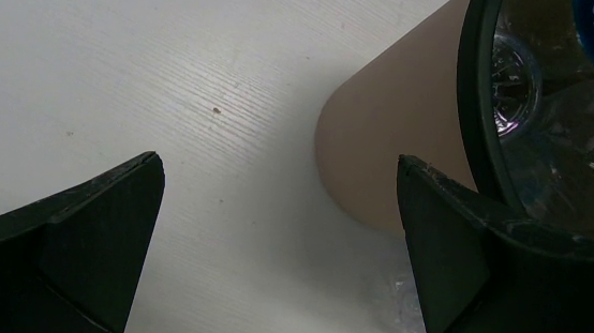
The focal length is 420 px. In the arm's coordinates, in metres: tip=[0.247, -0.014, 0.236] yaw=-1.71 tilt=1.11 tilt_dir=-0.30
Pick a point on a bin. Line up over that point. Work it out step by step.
Bin: pixel (387, 145)
Going straight down, the gripper lands at: (206, 185)
Error right in the picture ≈ 0.093 m
Error up in the picture ≈ 0.021 m
Picture right, in the arm's axes = (cos(yaw), sin(yaw)) = (cos(-1.71), sin(-1.71)) = (-0.139, -0.990)
Picture up, in the arm's axes = (-sin(yaw), cos(yaw)) = (0.990, -0.139)
Move = error right × picture right + error up × picture up = 0.093 × (-0.139, -0.990) + 0.021 × (0.990, -0.139) = (0.008, -0.095) m
Goal = tip + move = (0.247, -0.014) + (0.008, -0.095) = (0.255, -0.109) m
Length of the move = √(0.008² + (-0.095)²) = 0.095 m
Already lined up (within 0.02 m)? 0.095 ≥ 0.02, so no
